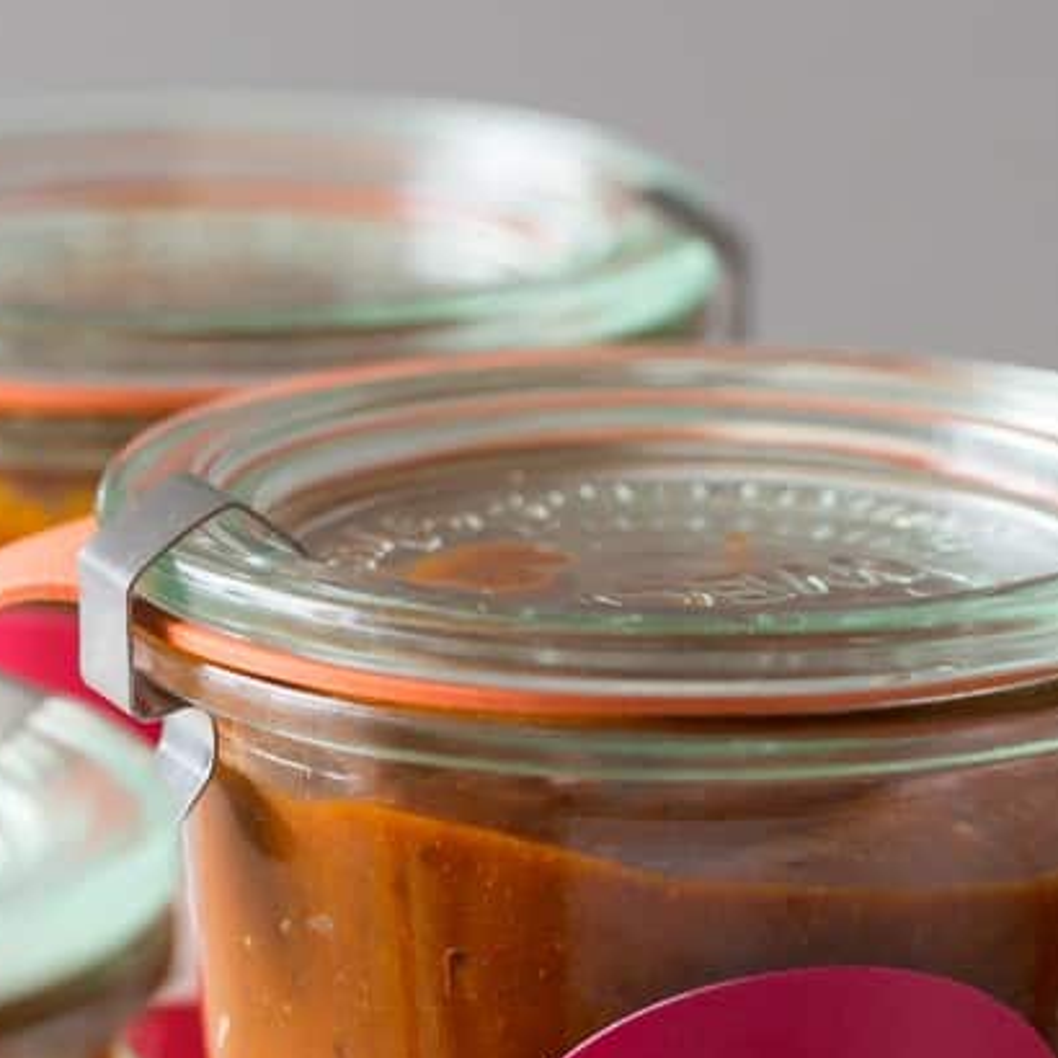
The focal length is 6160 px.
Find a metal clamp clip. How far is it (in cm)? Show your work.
Location: (132, 561)
Endpoints: (81, 672), (205, 476)
Size in pixels = sqrt((205 - 81)**2 + (672 - 476)**2) = 232 px
True size ~ 1.7 cm
Depth = focal length * true size / size in pixels = 6160 * 1.7 / 232 = 45.1 cm
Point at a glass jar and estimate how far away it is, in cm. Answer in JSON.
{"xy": [690, 1002], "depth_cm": 45.0}
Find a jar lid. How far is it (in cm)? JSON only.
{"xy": [685, 538], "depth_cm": 49.3}
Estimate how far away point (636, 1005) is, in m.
0.452
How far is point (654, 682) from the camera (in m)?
0.440
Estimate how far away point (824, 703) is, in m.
0.440
